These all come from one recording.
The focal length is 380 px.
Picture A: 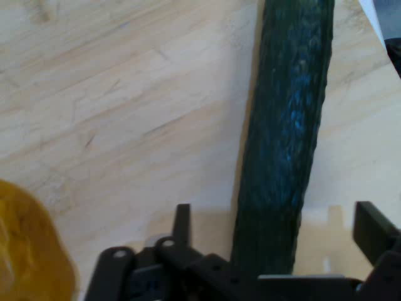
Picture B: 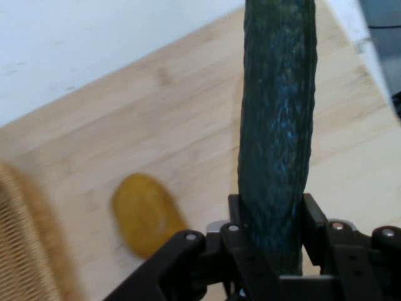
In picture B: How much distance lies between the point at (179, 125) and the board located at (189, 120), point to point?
Straight line: 0.012 m.
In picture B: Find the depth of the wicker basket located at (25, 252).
It's about 0.384 m away.
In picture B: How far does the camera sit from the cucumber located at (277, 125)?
Roughly 0.154 m from the viewpoint.
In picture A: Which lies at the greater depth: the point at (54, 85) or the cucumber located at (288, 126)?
The farther one is the point at (54, 85).
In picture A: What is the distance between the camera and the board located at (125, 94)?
Roughly 0.249 m.
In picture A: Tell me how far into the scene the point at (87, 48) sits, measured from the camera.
Roughly 0.255 m from the viewpoint.
